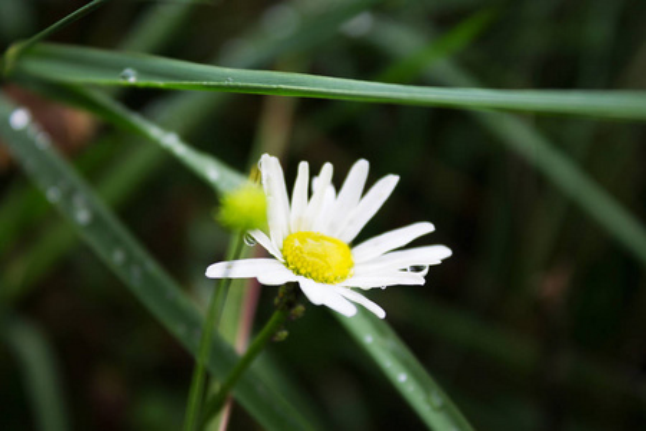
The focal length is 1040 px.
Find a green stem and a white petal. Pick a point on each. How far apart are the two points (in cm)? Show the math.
Green stem: at (246, 362), depth ≈ 10.7 cm
White petal: at (276, 198), depth ≈ 10.9 cm
Gap across the image ≈ 1.7 cm
Depth gap = 10.9 − 10.7 = 0.2 cm
Total distance = √(gap across the image² + depth gap²) = √(1.7² + 0.2²) = 1.7 cm
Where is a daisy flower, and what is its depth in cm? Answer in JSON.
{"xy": [330, 240], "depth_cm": 11.3}
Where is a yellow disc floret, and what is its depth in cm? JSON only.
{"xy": [317, 257], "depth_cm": 11.0}
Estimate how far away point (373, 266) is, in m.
0.113
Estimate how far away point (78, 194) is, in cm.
14.5
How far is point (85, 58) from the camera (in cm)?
14.7
